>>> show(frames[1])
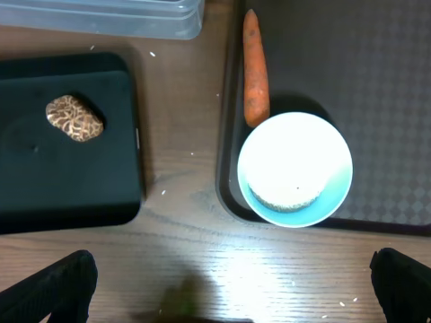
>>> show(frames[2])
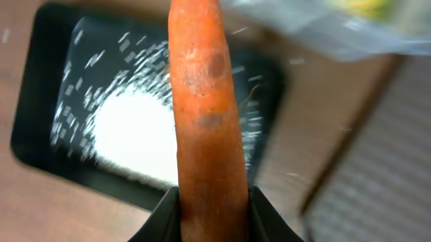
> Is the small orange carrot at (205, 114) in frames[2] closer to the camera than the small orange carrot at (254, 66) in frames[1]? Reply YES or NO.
YES.
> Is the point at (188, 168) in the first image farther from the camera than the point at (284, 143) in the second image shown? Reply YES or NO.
YES.
